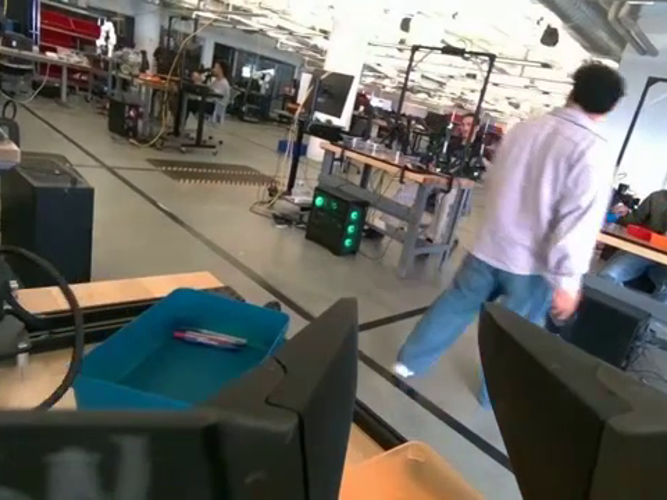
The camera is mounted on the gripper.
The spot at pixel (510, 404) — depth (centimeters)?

~8.2 centimeters

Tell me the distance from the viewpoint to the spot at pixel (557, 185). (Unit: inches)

~62.2 inches

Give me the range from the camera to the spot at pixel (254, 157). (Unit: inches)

~237.3 inches

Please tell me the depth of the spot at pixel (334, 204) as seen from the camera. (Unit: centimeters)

~371.9 centimeters

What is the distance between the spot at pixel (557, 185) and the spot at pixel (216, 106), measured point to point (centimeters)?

~503.6 centimeters

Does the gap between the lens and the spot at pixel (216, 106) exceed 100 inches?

yes

